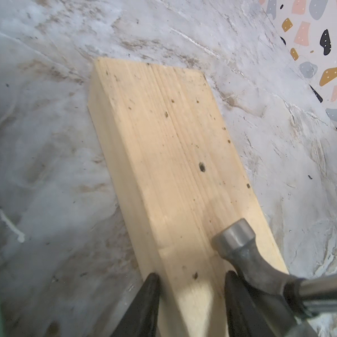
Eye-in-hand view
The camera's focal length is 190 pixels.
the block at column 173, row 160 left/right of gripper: Left.
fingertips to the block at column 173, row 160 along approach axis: 1.4 inches.
